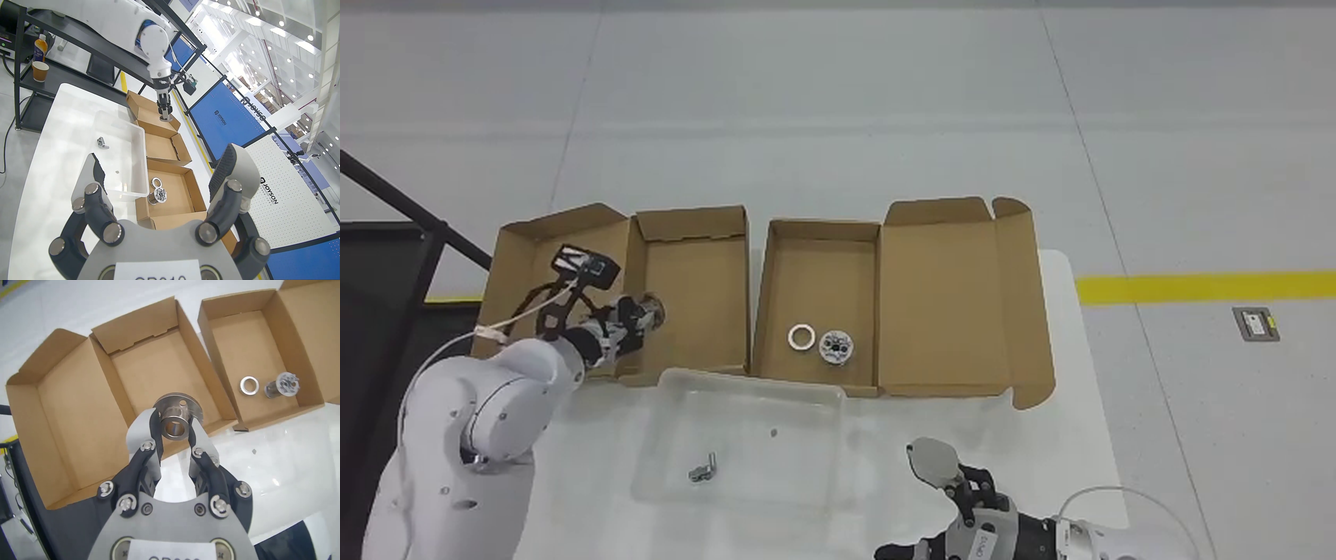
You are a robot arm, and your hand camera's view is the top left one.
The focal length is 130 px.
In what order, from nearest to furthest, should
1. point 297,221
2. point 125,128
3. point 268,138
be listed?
point 125,128, point 297,221, point 268,138

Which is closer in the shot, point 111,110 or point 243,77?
point 111,110

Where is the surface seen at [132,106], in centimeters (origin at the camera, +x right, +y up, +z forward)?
(-18.8, 18.1, 72.2)

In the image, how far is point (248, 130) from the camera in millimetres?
2580

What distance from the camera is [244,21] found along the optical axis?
395.7cm

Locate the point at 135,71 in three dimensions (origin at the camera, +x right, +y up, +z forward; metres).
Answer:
(-0.204, 0.446, 0.853)

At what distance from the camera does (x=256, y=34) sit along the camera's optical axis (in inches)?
153.85

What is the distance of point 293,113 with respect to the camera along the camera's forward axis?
3.856 metres

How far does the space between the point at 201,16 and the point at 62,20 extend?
20.800 feet

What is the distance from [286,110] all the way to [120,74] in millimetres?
5157

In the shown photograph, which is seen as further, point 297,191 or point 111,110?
point 297,191

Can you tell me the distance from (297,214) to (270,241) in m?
0.496

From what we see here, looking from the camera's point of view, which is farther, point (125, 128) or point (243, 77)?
point (243, 77)

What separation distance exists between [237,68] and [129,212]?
268.85 inches

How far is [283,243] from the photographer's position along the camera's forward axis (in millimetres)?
1448

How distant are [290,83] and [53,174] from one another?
259.20 inches

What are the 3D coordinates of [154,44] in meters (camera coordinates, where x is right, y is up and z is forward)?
(-0.030, 0.250, 0.334)

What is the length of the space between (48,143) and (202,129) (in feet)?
10.291

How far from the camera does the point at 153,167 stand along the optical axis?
58.6 cm

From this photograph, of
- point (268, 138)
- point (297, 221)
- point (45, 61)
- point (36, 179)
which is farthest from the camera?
point (268, 138)

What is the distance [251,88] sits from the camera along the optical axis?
17.977 feet

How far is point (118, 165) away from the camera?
47.0 cm

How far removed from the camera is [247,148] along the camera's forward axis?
221.6cm
